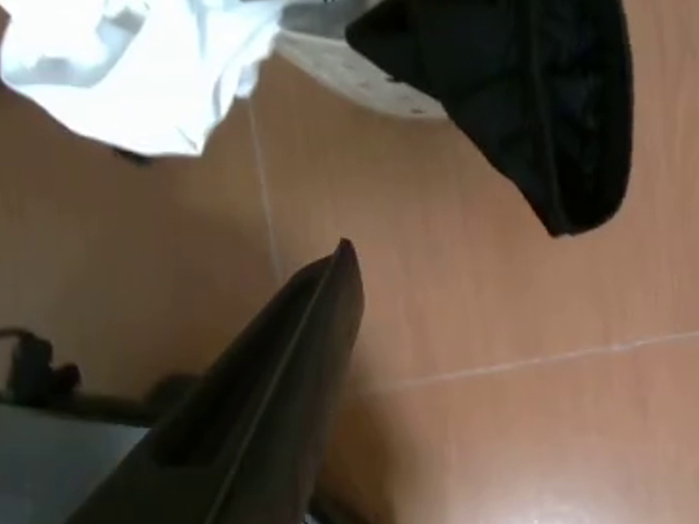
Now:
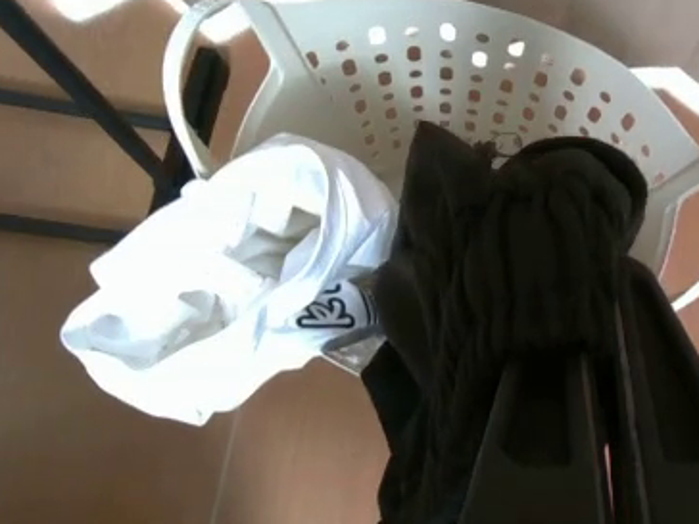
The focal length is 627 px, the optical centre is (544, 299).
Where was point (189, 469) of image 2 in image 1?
[249, 276]
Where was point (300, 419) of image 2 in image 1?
[333, 199]
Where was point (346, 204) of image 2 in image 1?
out of view
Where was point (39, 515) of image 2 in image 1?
[138, 354]
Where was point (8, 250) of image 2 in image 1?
out of view
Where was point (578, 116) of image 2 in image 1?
out of view
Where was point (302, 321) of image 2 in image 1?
out of view
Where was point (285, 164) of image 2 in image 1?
out of view
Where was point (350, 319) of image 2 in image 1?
out of view
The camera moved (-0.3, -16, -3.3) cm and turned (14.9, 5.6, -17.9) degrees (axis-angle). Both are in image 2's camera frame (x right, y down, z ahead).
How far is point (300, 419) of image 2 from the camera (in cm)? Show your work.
Match in image 1: (333, 199)
Lens distortion: small
With the camera's turn undone = (333, 199) rotated by (-14.9, -5.6, 17.9) degrees = (285, 289)
Shift in y = 289 − 419 = -130 px
Pixels from centre = 289 − 299 = -10 px
Depth = (focal length × move down − pixels from centre × move ahead) ÷ shift = (627 × (-16) − (-10) × (-3.3)) ÷ (-130) = (-10032 − 33) ÷ (-130) = -10065 ÷ (-130) = 77.4 cm
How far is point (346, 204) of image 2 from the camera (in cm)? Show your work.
Match in image 1: out of view, so can't triangulate
Depth ≈ 45.8 cm
